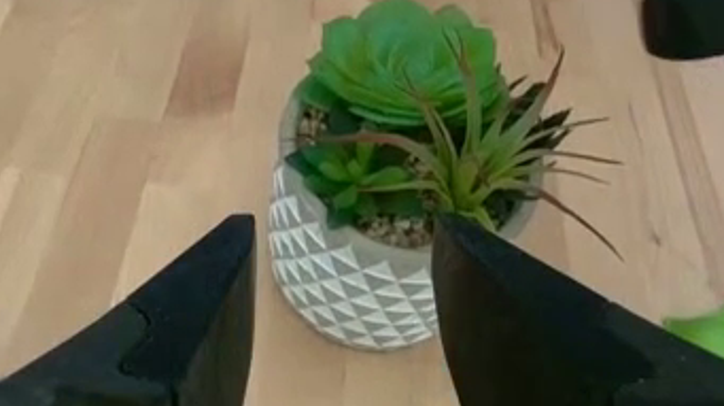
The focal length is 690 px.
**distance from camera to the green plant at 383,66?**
~324 millimetres.

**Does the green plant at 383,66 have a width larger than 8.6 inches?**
No.

